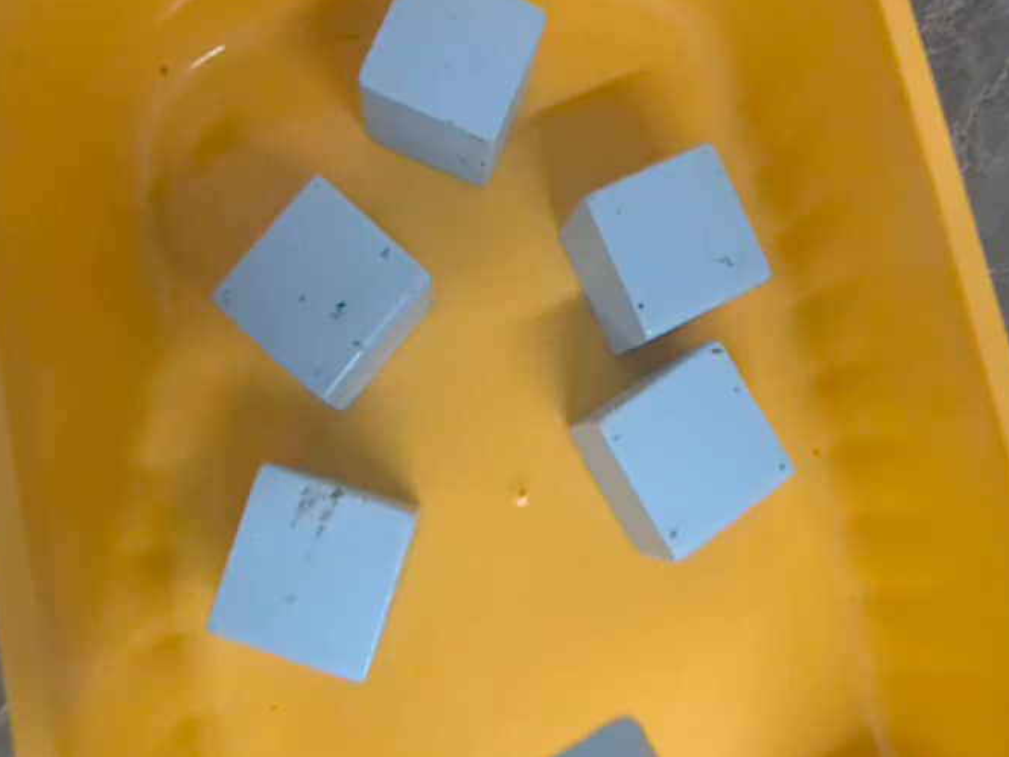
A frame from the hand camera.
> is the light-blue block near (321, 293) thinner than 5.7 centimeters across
yes
